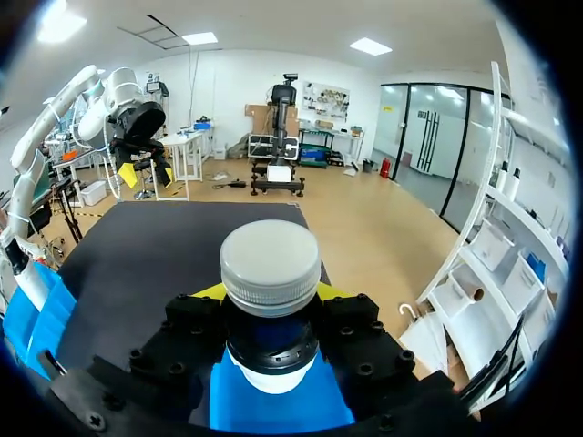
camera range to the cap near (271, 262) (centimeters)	6
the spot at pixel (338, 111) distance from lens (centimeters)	381
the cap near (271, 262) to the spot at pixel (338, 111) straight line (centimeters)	460
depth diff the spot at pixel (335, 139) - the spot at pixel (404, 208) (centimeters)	147
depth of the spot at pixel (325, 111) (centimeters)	379
